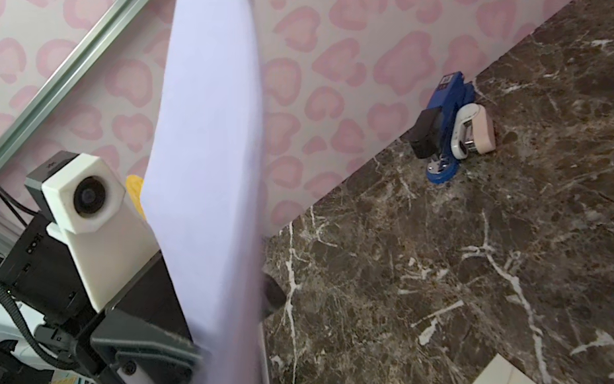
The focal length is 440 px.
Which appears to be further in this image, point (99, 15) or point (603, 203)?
point (99, 15)

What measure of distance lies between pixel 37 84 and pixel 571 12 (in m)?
0.718

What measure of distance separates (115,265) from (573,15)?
0.626 m

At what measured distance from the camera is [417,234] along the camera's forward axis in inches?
22.00

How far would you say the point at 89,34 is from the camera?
52.9 cm

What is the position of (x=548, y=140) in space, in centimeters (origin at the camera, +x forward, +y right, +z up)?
(52.8, 24.7, 5.3)

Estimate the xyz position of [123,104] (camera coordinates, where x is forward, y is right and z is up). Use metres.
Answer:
(0.627, -0.278, 0.124)

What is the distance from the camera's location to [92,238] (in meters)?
0.209

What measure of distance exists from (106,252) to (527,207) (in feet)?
1.391

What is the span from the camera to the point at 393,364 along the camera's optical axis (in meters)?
0.480

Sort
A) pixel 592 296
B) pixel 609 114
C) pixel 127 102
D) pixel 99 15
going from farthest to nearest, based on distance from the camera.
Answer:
1. pixel 127 102
2. pixel 99 15
3. pixel 609 114
4. pixel 592 296

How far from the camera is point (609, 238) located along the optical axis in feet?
1.427

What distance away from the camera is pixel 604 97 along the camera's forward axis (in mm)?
516

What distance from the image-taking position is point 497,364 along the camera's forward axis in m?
0.421

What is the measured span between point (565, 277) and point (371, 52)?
0.365 meters

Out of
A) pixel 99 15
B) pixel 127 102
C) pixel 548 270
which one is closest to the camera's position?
pixel 548 270

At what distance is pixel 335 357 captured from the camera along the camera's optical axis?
52.8 cm

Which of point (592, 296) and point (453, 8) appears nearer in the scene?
point (592, 296)

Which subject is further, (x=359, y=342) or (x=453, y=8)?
(x=453, y=8)

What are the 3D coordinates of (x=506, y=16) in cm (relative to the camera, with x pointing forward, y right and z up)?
(66.3, 26.5, 22.7)

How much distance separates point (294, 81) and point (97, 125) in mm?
309

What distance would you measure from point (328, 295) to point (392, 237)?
0.105 m

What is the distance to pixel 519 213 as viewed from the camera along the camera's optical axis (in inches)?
19.58
